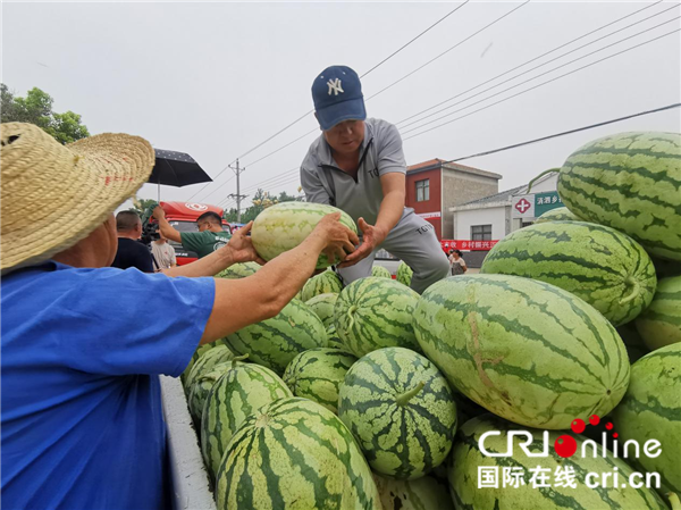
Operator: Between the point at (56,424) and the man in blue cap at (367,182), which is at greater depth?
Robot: the man in blue cap at (367,182)
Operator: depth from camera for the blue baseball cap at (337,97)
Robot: 1450 mm
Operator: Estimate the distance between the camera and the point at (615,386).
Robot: 747 mm
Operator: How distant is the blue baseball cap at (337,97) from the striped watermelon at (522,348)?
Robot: 998 mm
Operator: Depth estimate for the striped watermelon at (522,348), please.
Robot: 742 mm
